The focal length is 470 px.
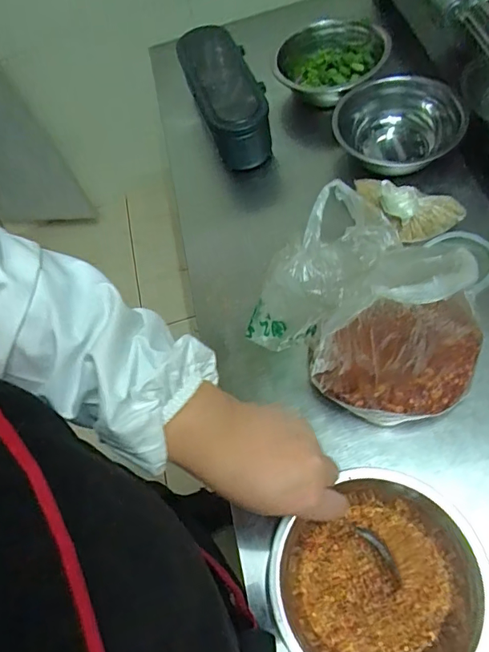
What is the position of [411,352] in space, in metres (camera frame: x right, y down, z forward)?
(0.145, 0.023, 0.409)

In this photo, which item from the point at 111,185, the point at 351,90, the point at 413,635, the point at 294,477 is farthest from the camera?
the point at 111,185

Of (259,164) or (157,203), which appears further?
(157,203)

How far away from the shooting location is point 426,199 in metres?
0.558

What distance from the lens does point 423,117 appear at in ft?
2.062

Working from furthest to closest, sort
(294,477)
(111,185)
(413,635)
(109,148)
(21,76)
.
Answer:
(111,185), (109,148), (21,76), (413,635), (294,477)

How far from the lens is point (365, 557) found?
427 millimetres

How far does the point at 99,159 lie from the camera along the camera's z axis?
5.064 feet

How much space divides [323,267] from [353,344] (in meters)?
0.098

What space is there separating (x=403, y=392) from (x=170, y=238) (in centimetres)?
131.4

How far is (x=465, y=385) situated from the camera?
0.457m

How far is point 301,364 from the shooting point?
0.526 m

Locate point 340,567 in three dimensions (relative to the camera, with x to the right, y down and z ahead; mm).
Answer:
(87, 219, 427)

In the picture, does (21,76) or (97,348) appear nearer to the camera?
(97,348)

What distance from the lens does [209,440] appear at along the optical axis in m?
0.320

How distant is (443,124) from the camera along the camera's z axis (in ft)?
2.035

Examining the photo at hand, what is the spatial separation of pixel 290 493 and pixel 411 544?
174 millimetres

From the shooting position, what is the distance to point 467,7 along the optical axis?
21.19 inches

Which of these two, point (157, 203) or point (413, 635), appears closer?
point (413, 635)

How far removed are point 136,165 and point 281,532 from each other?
4.624 ft

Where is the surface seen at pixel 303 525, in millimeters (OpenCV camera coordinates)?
(57, 192, 453)

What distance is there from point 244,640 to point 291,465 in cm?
14.4

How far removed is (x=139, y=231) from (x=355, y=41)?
116.4 centimetres
